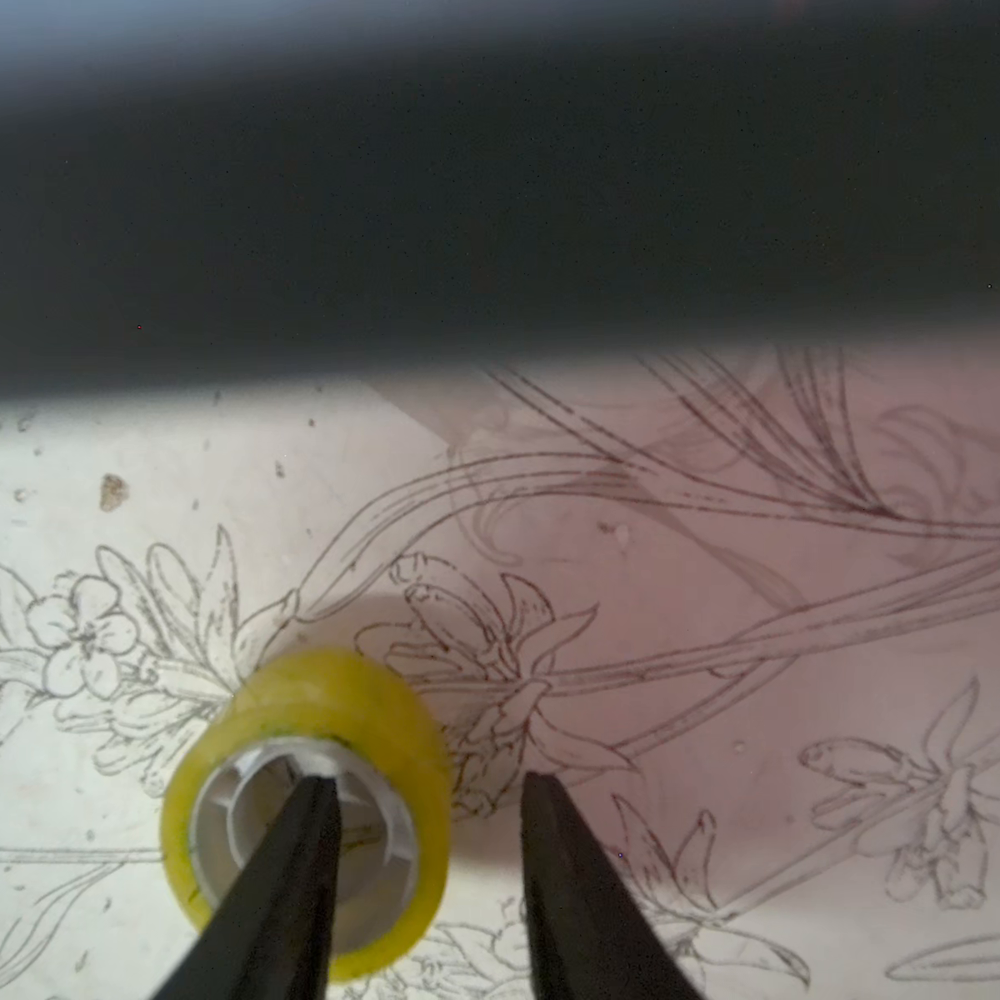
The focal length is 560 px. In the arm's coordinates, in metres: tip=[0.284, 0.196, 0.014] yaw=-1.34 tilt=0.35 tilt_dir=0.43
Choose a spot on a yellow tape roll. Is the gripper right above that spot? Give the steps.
Yellow tape roll: pixel (337, 693)
Where the gripper would land: (435, 812)
Offset right in the picture ≈ -0.016 m
Offset up in the picture ≈ 0.021 m
Picture right, in the arm's axes = (cos(yaw), sin(yaw)) = (cos(-1.34), sin(-1.34)) = (0.229, -0.973)
Picture up, in the arm's axes = (-sin(yaw), cos(yaw)) = (0.973, 0.229)
Move = offset right × picture right + offset up × picture up = -0.016 × (0.229, -0.973) + 0.021 × (0.973, 0.229) = (0.017, 0.020) m
Goal = tip + move = (0.284, 0.196) + (0.017, 0.020) = (0.301, 0.216) m
Distance to move = √(0.017² + 0.020²) = 0.026 m
Lined up (within 0.02 m)? 0.026 ≥ 0.02, so no
